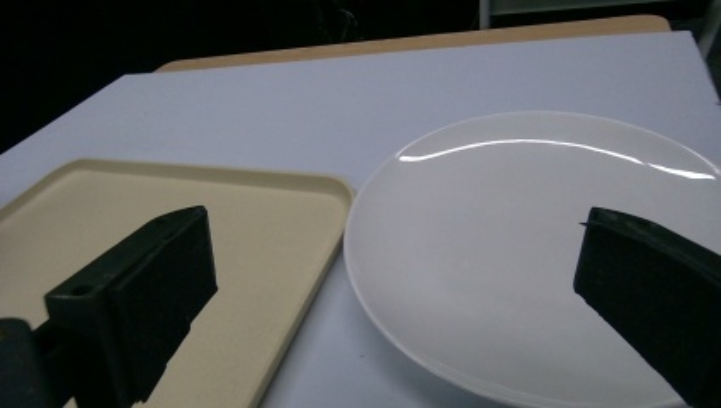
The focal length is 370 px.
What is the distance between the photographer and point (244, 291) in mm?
229

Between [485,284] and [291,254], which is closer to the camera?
[485,284]

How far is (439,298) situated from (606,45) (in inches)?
12.50

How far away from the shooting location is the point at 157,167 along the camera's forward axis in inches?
14.15

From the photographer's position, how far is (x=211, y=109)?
453 mm

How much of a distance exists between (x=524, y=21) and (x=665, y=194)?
1.51 m

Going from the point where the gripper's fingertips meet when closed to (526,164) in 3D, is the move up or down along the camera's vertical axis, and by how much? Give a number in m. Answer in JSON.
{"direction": "up", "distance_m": 0.033}

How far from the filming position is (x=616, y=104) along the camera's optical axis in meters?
0.28

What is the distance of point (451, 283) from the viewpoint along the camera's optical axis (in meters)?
0.20

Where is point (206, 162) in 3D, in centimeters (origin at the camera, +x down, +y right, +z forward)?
(-4.1, -15.1, 36.3)

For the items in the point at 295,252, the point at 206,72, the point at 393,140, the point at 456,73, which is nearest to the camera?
the point at 295,252

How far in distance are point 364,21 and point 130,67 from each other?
1052 mm

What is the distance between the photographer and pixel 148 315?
0.07 meters

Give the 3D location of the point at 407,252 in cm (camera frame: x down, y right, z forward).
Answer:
(2.8, 2.8, 21.5)

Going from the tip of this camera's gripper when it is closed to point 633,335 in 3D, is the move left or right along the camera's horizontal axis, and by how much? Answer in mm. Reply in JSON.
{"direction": "right", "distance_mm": 45}

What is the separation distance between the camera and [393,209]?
236mm

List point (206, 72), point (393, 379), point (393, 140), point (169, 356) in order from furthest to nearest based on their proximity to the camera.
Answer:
point (206, 72), point (393, 140), point (393, 379), point (169, 356)

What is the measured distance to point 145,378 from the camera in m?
0.07

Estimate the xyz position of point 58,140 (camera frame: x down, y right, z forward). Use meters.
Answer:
(-0.087, -0.414, 0.504)

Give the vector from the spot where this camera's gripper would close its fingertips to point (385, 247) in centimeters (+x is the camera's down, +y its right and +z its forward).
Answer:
(1.9, 0.6, 10.2)

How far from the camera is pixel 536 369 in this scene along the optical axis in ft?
0.49

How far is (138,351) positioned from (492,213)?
7.89 inches

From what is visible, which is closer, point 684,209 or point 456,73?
point 684,209

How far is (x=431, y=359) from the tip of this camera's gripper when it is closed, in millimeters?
76

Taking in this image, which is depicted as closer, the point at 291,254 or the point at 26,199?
the point at 291,254

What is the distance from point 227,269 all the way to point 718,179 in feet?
0.93

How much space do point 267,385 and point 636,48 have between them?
15.89 inches
